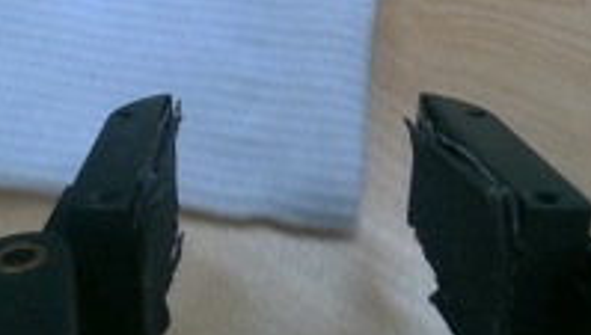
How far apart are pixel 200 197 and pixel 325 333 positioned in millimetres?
41

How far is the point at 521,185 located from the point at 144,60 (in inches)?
4.17

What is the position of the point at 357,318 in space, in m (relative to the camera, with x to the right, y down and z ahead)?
(0.013, 0.032, 0.145)

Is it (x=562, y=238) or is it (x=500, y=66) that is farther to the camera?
(x=500, y=66)

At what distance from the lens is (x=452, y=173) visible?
0.279 feet

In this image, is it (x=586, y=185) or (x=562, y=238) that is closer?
(x=562, y=238)

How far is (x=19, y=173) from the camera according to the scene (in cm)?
14.7

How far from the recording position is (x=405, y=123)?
0.157m

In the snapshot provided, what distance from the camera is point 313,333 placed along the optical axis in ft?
0.473

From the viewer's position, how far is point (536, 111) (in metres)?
0.161

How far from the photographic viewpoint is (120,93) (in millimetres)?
154

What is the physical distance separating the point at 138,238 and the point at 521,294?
44 millimetres

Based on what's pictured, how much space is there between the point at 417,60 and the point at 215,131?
55 mm

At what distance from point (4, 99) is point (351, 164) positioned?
3.36 inches

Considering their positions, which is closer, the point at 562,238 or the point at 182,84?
the point at 562,238

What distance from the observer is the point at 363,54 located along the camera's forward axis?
160mm

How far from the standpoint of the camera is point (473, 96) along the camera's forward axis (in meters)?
0.162

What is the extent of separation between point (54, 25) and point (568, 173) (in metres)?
0.129

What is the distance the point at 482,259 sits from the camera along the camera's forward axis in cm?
8.1

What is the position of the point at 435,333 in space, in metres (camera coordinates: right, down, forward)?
(0.029, 0.035, 0.144)

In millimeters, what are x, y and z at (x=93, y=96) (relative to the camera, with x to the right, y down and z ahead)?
(-49, -17, 153)
